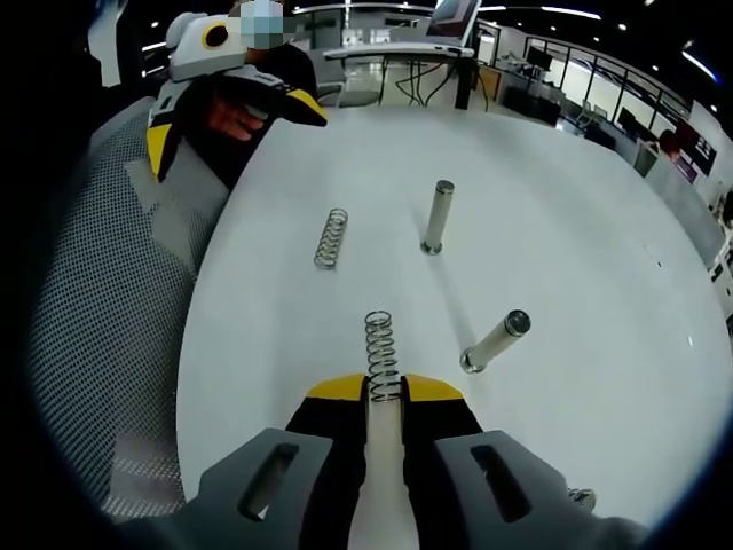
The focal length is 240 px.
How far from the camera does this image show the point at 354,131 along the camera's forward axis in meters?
0.338

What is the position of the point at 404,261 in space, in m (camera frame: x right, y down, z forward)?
(0.022, -0.008, 0.176)

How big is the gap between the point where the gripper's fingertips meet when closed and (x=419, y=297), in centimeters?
6.1

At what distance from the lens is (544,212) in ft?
0.719

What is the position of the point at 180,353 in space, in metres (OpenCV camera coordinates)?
(-0.154, 0.064, 0.138)

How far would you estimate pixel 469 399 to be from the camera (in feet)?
0.381

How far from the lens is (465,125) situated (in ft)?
1.236

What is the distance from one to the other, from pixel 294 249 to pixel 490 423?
7.20 inches

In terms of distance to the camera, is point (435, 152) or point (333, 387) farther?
point (435, 152)

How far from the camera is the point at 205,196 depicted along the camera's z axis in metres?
0.213

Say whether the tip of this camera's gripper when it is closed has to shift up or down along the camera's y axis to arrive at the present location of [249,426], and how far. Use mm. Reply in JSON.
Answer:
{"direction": "down", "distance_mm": 27}

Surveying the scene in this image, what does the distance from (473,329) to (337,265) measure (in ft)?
0.341

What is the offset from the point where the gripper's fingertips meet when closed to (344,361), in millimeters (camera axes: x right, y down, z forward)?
(-22, -11, 7)

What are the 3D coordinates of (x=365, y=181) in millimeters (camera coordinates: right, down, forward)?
(-10, -95, 242)

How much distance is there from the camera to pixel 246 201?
231mm

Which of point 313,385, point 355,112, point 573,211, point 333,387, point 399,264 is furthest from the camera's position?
point 355,112

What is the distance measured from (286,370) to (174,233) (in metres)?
0.181

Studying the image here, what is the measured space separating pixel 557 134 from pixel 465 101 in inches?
10.78

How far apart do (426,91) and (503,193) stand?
149.69 inches

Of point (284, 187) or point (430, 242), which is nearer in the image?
point (430, 242)

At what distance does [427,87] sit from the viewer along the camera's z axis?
2941mm

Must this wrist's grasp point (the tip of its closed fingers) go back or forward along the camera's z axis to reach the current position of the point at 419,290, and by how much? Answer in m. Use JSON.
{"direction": "forward", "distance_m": 0.036}

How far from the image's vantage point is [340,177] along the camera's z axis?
0.817 ft

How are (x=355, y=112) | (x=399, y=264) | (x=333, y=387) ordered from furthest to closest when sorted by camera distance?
(x=355, y=112), (x=399, y=264), (x=333, y=387)

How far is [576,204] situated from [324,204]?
0.324 m

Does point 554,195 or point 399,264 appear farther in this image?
point 554,195

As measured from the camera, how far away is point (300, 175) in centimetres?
25.5
